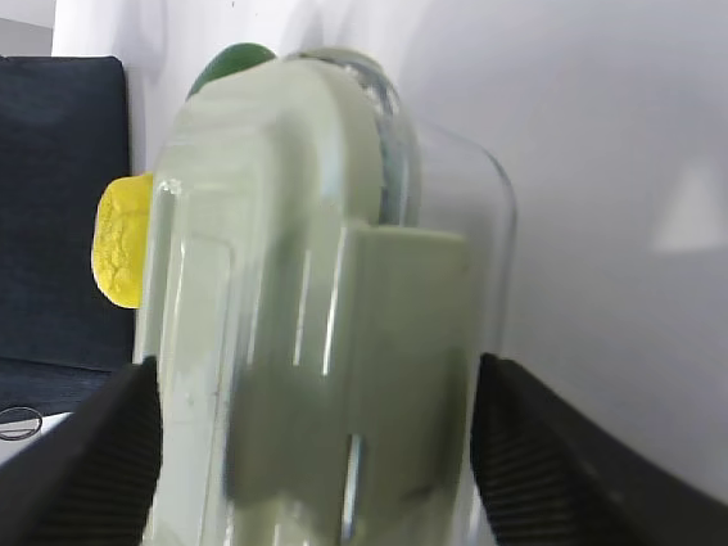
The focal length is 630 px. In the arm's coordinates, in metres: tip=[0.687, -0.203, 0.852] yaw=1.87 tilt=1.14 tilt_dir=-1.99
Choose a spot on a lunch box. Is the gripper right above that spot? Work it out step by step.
Lunch box: at (317, 329)
Where the gripper would land: (314, 397)
Gap right in the picture ≈ 0.013 m
Gap up in the picture ≈ 0.012 m
Picture right, in the arm's axes = (cos(yaw), sin(yaw)) = (cos(1.87), sin(1.87)) = (-0.295, 0.956)
Picture up, in the arm's axes = (-sin(yaw), cos(yaw)) = (-0.956, -0.295)
Move = gap right * picture right + gap up * picture up = 0.013 * (-0.295, 0.956) + 0.012 * (-0.956, -0.295) = (-0.015, 0.009) m
New position = tip + move = (0.687, -0.203) + (-0.015, 0.009) = (0.672, -0.194) m
Distance to move = sqrt((-0.015)^2 + 0.009^2) = 0.017 m
Lined up (within 0.02 m)? 0.017 < 0.02, so yes
